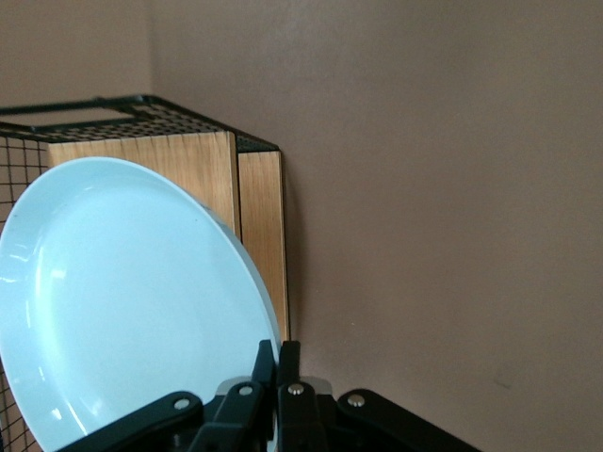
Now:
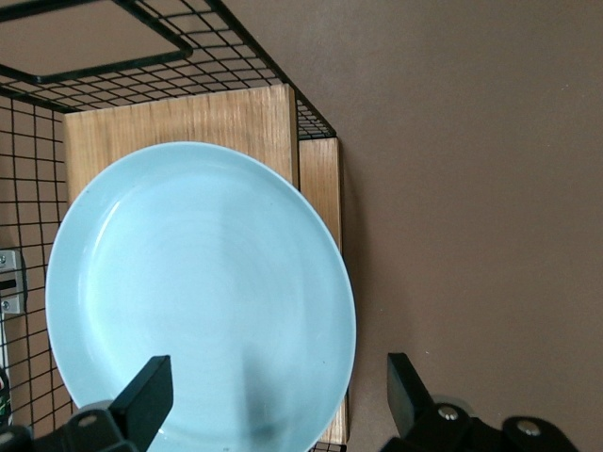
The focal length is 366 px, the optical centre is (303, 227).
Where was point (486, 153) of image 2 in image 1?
[399, 166]
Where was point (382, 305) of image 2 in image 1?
[318, 288]
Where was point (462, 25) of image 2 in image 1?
[380, 61]
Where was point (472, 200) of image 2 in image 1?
[388, 203]
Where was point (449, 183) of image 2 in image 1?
[370, 189]
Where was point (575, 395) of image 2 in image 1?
[461, 353]
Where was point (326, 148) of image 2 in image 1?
[270, 160]
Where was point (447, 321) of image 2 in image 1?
[368, 299]
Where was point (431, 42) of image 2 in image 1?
[356, 73]
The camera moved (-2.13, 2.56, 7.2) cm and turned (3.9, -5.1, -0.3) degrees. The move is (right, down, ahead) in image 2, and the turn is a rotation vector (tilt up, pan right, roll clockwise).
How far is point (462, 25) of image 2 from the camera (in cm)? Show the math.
Match in image 1: (380, 61)
Lens distortion: small
Corrected for the turn = (380, 61) rotated by (-3.9, 5.1, 0.3) degrees = (413, 87)
Shift in y = 87 - 25 = 62 px
Pixels from centre = 87 - 227 = -140 px
Depth = (focal length · move down - pixels from centre · move ahead) / shift = (366 · 2.56 - (-140) · 7.2) / 62 = (936.96 - (-1008)) / 62 = 1944.96 / 62 = 31.4 cm
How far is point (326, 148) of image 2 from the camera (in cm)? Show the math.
Match in image 1: (270, 160)
Lens distortion: small
Corrected for the turn = (270, 160) rotated by (-3.9, 5.1, 0.3) degrees = (303, 186)
Shift in y = 186 - 148 = 38 px
Pixels from centre = 186 - 227 = -41 px
Depth = (focal length · move down - pixels from centre · move ahead) / shift = (366 · 2.56 - (-41) · 7.2) / 38 = (936.96 - (-295.2)) / 38 = 1232.16 / 38 = 32.4 cm
